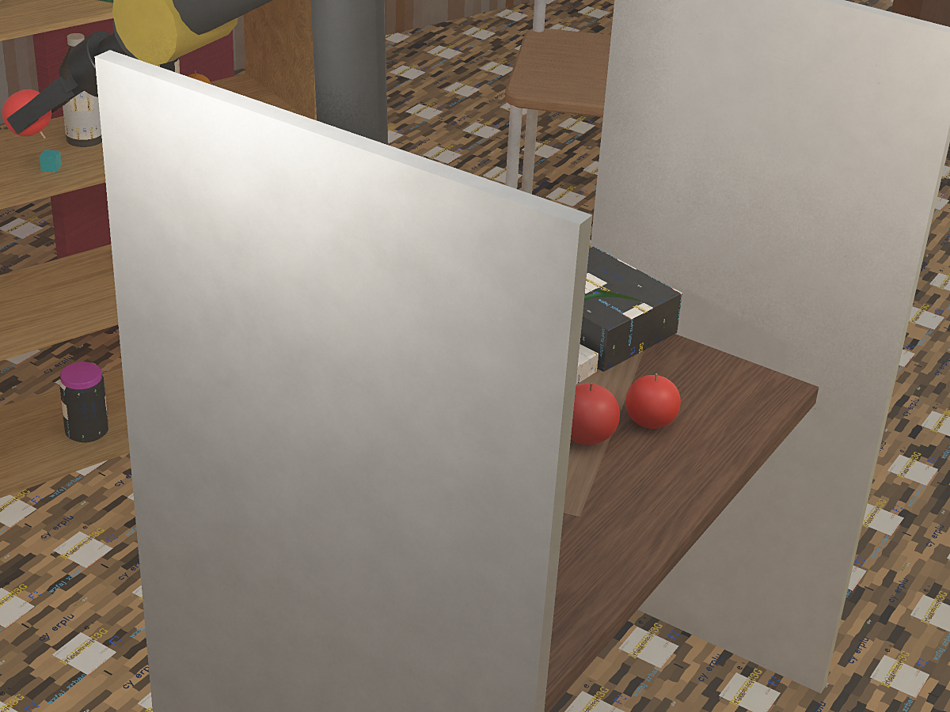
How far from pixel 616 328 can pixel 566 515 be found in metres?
0.322

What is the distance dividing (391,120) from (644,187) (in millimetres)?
2162

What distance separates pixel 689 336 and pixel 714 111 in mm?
388

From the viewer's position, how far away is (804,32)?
7.376ft

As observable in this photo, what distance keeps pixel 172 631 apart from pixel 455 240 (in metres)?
0.736

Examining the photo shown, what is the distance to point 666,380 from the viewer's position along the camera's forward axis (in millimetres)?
2002

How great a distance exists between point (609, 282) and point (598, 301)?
5.5 cm

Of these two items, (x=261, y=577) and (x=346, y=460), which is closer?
(x=346, y=460)

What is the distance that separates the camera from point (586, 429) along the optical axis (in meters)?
1.943

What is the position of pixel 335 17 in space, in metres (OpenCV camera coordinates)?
(-0.143, -0.348, 1.674)

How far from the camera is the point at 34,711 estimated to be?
266.0 centimetres

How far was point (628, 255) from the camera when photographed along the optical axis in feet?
8.492

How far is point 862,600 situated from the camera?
298.0 cm

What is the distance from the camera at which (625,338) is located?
2118 millimetres

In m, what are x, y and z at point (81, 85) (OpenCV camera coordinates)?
(-0.477, -0.329, 1.980)

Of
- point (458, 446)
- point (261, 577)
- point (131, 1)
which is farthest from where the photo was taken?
point (131, 1)

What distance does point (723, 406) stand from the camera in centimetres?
206.6

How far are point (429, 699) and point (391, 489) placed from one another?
254mm

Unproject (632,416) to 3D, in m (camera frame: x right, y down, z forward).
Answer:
(0.194, 0.074, 2.000)

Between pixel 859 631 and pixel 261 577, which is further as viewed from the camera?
pixel 859 631

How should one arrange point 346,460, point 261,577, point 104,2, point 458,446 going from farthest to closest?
1. point 104,2
2. point 261,577
3. point 346,460
4. point 458,446

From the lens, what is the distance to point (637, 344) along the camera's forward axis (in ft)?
7.041

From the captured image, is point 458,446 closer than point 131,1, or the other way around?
point 458,446
